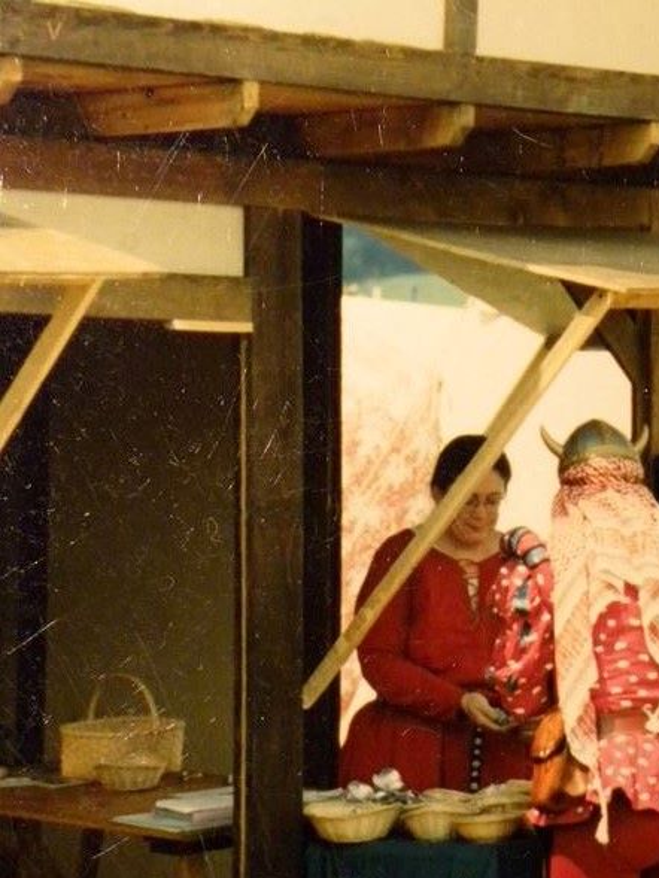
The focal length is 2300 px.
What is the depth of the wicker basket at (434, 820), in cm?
618.4
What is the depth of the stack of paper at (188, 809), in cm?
623.0
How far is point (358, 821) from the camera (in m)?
6.117
